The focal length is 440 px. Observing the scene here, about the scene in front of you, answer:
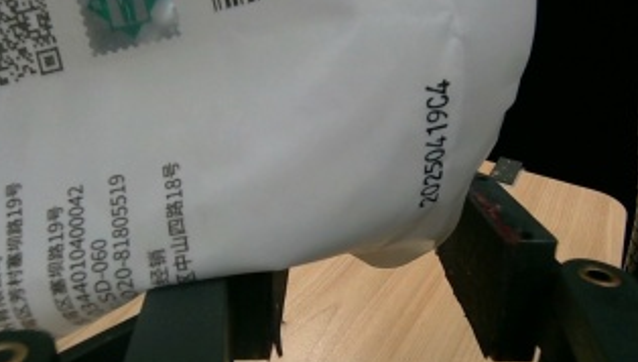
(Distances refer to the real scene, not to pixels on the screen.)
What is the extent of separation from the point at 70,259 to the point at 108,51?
3.2cm

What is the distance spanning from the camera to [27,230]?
6.6 centimetres

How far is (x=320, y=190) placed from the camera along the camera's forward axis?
65 millimetres

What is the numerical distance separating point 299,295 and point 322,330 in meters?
0.027

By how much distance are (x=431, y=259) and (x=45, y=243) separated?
24.7 cm

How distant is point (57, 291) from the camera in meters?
0.066

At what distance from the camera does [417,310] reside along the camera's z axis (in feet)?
0.803

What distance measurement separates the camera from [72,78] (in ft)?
0.221

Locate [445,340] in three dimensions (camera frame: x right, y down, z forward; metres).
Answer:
(0.066, 0.082, 0.227)

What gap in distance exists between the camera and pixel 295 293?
252 mm

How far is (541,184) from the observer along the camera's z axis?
0.359 meters

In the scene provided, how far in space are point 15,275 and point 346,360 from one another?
0.176m

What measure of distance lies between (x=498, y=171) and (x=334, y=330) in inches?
8.81

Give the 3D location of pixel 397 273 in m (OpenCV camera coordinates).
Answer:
(0.048, 0.056, 0.269)

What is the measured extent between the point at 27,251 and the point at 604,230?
0.342 meters

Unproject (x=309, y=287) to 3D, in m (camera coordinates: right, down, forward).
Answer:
(-0.005, 0.062, 0.257)

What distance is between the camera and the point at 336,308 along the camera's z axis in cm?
24.4

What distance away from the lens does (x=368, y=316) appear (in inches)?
9.44
